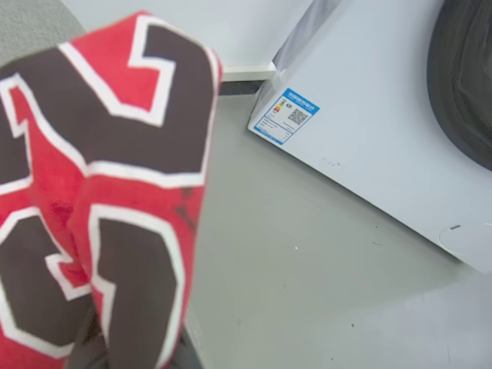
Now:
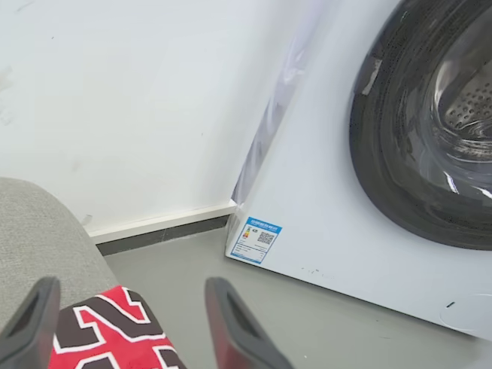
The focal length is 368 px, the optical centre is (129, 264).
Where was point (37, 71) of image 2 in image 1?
out of view
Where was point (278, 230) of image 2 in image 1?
[315, 110]
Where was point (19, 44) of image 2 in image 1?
out of view
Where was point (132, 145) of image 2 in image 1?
out of view
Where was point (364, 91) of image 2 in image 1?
out of view
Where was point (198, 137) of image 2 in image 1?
out of view
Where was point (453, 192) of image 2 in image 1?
out of view
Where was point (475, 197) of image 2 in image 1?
out of view
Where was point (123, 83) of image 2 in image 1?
out of view
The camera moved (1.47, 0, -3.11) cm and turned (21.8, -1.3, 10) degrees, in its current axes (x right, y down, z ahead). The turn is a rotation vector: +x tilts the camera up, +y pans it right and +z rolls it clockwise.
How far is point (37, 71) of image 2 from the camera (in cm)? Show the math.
In image 1: out of view, so can't triangulate
Depth ≈ 49.3 cm
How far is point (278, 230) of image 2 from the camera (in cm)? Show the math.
In image 1: (315, 110)
Lens distortion: small
Without the rotation = (315, 110) rotated by (-21.8, 1.3, -10) degrees = (292, 229)
Shift in x = 292 - 278 = 14 px
Pixels from centre = 292 - 129 = 163 px
Depth = (focal length * move right - pixels from centre * move ahead) / shift = (368 * 1.47 - 163 * (-3.11)) / 14 = (540.96 - (-506.93)) / 14 = 1047.89 / 14 = 74.8 cm
